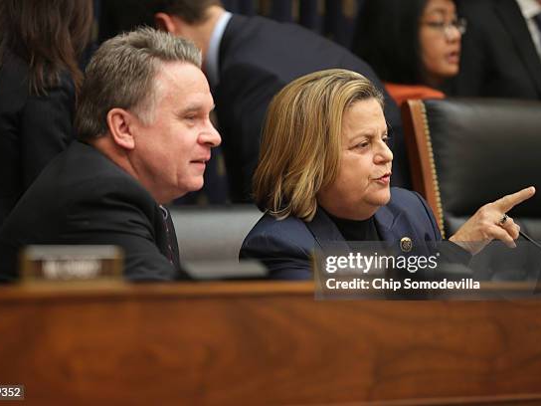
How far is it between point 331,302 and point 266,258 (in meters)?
1.20

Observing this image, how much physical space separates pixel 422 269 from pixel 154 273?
1.34 feet

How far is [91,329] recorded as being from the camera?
8.37 ft

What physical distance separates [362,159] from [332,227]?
162 mm

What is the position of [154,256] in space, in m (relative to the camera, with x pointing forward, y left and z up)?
(3.28, 0.18, -0.08)

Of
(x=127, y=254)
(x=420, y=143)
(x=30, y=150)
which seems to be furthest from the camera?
(x=420, y=143)

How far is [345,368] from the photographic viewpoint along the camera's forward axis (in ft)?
8.94

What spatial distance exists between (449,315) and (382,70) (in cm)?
356

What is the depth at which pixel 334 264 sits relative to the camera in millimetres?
2832

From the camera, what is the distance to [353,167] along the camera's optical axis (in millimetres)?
3972

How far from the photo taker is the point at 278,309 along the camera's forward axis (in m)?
2.69

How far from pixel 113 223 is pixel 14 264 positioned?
26 cm

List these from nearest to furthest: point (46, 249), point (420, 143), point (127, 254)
point (46, 249) < point (127, 254) < point (420, 143)

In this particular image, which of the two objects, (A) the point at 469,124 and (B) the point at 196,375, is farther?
(A) the point at 469,124

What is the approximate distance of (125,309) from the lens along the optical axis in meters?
2.56

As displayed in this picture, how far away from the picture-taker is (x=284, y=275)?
3.62m

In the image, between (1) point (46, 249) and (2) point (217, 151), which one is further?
(2) point (217, 151)

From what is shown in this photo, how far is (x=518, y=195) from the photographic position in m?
3.91

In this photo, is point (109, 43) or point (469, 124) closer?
point (109, 43)

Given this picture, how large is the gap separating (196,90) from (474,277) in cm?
108

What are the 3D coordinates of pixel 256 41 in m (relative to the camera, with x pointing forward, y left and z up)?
(5.68, 0.04, 0.44)

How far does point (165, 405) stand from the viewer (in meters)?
2.57

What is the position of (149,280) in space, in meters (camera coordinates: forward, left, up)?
(2.95, 0.17, -0.11)
